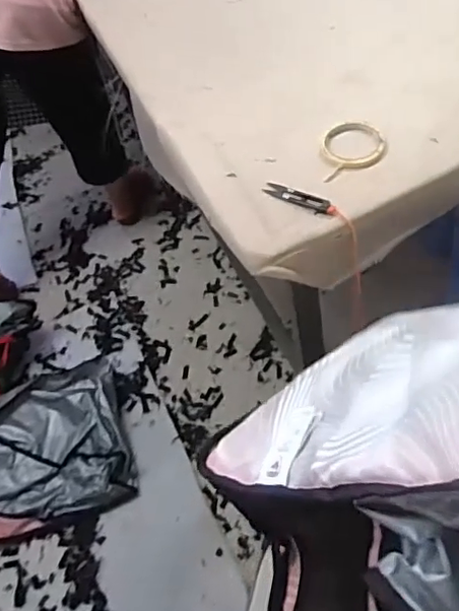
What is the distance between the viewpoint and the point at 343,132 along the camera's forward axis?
2.541 ft

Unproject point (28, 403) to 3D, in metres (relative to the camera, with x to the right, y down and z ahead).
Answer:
(-0.417, 0.192, 1.403)

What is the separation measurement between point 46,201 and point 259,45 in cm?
104.6

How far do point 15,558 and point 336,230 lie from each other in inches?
39.63

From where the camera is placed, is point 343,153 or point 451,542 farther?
point 343,153

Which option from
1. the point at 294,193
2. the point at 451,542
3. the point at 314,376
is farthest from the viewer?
the point at 294,193

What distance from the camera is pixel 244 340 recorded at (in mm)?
1462

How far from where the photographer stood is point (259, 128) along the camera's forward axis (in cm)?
82.1

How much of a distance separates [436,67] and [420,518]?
2.240ft

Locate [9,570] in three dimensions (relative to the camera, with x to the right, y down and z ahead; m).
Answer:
(-0.405, 0.494, 1.322)

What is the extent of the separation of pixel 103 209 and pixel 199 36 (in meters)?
0.84

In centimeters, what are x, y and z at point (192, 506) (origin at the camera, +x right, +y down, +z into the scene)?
(-5.6, 38.7, 127.1)

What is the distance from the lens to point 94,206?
1765 millimetres

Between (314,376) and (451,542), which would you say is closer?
(451,542)

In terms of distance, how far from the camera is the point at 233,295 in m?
1.54

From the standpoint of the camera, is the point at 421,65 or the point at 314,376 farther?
the point at 421,65

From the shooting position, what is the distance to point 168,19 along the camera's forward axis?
1.01m

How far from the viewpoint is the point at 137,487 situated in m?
1.33

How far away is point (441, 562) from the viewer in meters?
0.34

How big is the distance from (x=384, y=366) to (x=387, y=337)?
7.3 cm

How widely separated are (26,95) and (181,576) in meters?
1.08

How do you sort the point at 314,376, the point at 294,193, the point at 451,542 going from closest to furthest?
the point at 451,542 < the point at 314,376 < the point at 294,193

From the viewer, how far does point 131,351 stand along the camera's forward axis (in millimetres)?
1503
